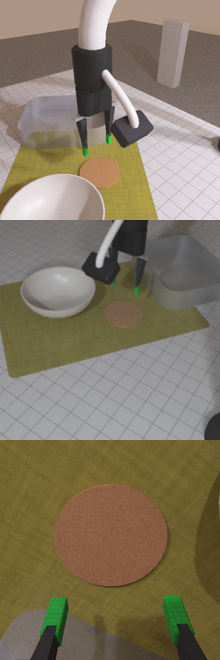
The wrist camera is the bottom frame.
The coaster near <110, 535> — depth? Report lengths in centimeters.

around 18 centimeters

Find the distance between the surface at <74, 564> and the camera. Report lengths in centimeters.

around 19 centimeters

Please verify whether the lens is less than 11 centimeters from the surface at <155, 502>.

no

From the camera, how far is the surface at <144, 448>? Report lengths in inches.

around 6 inches

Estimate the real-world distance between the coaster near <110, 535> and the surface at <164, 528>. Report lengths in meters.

around 0.04 meters

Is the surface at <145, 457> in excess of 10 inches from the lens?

no

